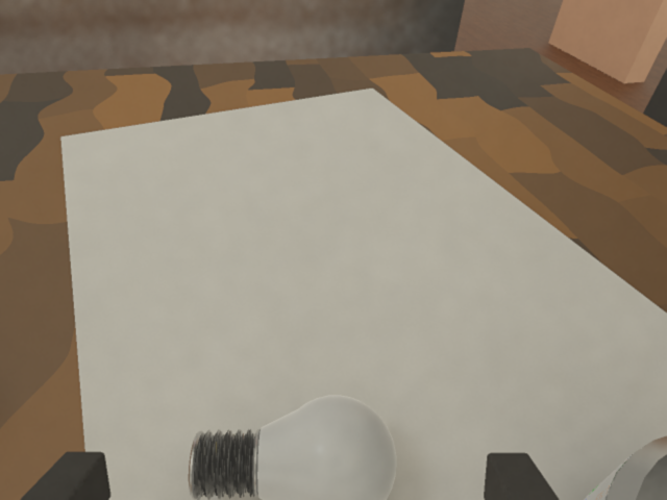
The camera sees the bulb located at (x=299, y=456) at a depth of 10.9 cm.
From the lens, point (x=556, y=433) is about 14.6 cm away.
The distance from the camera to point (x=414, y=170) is 26.4 cm.
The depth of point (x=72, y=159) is 25.7 cm.
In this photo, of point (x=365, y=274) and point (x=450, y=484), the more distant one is point (x=365, y=274).
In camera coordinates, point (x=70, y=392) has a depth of 15.1 cm.
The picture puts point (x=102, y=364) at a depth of 15.9 cm.
